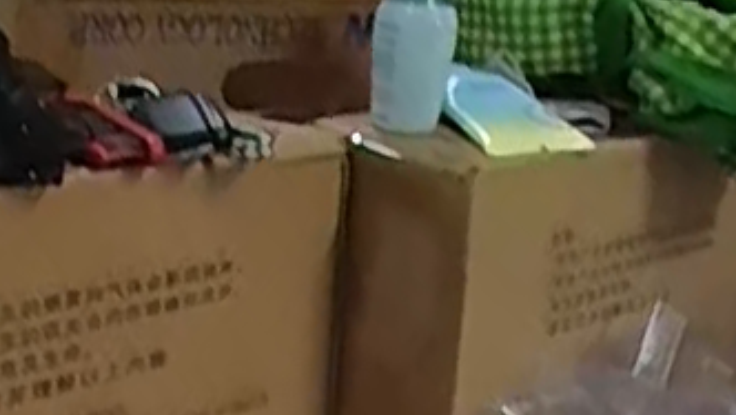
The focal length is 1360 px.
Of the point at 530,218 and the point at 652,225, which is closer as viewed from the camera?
the point at 530,218

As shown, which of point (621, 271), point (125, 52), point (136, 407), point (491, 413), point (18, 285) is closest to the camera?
point (18, 285)

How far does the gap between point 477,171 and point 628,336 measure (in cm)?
16.5

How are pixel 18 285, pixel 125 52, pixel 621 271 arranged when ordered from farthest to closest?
pixel 125 52
pixel 621 271
pixel 18 285

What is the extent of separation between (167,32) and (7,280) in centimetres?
32.5

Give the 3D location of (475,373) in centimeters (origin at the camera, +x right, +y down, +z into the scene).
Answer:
(4.9, 7.6, 62.4)

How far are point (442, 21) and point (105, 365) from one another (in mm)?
240

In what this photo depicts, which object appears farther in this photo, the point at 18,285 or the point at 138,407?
the point at 138,407

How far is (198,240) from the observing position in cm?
57.4

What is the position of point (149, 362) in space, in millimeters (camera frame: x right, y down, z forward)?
(-93, 66, 571)

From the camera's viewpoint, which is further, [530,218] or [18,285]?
[530,218]

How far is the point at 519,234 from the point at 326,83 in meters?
0.281

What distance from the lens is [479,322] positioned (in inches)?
24.46

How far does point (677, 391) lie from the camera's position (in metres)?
0.673

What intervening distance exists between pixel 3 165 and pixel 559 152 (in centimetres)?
27.0

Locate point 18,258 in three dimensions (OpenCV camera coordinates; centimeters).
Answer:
(-13.3, 1.9, 51.3)

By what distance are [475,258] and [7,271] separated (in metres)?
0.211

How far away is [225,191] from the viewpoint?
0.581 meters

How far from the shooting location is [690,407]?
671mm

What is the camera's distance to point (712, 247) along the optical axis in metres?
0.769

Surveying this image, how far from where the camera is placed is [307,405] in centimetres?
64.8

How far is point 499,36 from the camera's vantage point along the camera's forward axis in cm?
73.3

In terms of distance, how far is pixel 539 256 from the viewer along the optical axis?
0.650 metres
